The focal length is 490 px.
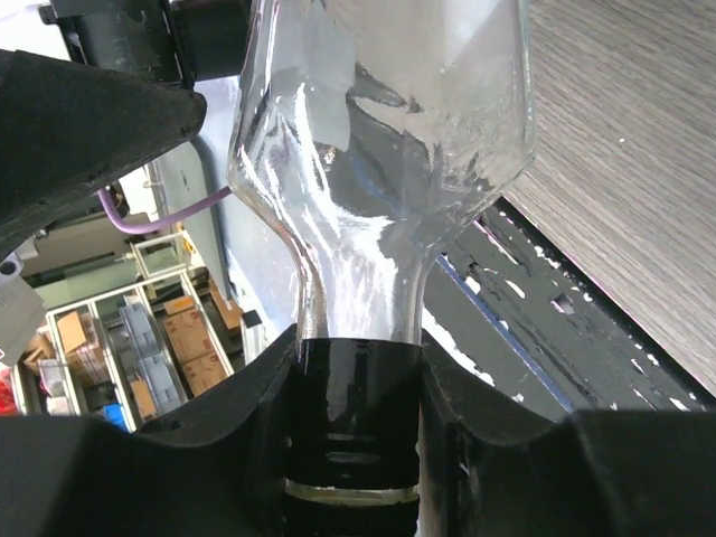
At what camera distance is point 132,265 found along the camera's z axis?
14.052ft

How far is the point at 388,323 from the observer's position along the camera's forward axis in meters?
0.106

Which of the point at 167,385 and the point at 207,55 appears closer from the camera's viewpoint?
the point at 207,55

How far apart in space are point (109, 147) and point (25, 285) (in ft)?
3.184

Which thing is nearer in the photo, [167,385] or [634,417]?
[634,417]

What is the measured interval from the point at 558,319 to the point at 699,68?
0.401ft

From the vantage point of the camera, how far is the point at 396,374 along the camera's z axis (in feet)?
0.332

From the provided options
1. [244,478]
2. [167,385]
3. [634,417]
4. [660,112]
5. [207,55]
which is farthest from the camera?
[167,385]

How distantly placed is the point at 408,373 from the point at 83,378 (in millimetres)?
4277

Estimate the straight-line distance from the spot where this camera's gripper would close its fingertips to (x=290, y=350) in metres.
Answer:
0.035

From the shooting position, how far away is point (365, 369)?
99 mm

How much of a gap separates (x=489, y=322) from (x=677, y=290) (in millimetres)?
110

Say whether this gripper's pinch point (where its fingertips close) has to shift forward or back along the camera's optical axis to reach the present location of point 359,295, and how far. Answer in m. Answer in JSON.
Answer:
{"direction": "back", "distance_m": 0.042}

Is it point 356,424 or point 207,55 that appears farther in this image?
point 207,55

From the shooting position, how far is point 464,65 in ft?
0.312

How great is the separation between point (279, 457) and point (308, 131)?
0.213 ft

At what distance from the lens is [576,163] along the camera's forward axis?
7.80 inches

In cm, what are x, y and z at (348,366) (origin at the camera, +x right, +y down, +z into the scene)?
(-0.2, 2.0, 9.9)

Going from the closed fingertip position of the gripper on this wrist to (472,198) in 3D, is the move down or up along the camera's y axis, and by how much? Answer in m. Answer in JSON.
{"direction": "up", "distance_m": 0.035}

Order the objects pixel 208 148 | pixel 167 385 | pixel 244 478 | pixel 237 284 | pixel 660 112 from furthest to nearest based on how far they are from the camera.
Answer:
1. pixel 167 385
2. pixel 237 284
3. pixel 208 148
4. pixel 660 112
5. pixel 244 478

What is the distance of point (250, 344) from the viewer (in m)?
0.821

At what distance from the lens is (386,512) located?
0.087 meters

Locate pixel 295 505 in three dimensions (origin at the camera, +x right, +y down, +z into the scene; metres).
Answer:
(-0.012, 0.044, 0.090)

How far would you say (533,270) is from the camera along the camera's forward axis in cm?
23.9

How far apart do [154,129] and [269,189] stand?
0.060 m

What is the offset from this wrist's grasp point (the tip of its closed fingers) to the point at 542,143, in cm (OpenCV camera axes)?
(8.1, -7.4, 6.1)

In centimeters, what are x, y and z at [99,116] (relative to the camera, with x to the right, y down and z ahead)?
(-7.6, -4.4, 14.3)
